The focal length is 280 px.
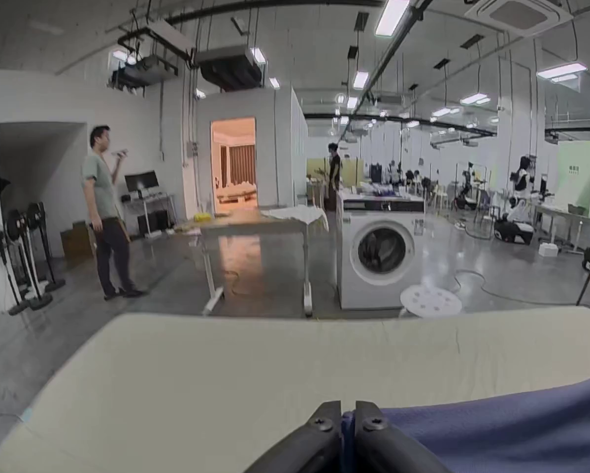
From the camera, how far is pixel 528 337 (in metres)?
0.62

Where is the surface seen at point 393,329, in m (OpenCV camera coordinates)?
(0.297, 0.279, 0.775)

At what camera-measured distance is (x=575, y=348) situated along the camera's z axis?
50.4cm

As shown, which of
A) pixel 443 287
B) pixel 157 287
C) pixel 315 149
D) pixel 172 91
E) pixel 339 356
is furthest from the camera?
pixel 315 149

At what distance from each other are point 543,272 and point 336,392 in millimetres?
3659

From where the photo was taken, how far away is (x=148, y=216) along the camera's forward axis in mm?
5424

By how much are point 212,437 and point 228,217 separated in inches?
67.96

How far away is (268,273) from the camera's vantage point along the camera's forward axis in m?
2.99

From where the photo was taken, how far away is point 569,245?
3641 mm

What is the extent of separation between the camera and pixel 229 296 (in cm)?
246.3

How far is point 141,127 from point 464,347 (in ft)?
22.74

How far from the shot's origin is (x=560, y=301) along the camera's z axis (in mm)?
1814

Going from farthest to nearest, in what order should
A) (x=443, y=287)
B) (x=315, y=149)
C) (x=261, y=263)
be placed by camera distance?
(x=315, y=149) > (x=261, y=263) > (x=443, y=287)

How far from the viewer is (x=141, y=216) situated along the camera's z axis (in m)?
5.40

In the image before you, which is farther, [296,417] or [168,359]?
[168,359]

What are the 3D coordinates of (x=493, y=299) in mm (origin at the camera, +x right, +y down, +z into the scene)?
(1771, 523, 2025)

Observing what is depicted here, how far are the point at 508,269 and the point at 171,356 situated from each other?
356.2 centimetres

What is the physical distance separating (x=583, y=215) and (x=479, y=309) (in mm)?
3767

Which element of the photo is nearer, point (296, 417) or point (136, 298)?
point (296, 417)

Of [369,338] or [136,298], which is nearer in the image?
[369,338]

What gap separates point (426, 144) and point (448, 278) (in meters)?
5.80

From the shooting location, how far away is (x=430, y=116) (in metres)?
7.17

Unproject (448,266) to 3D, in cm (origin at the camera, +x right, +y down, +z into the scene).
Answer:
(178.6, 31.3, 290.4)
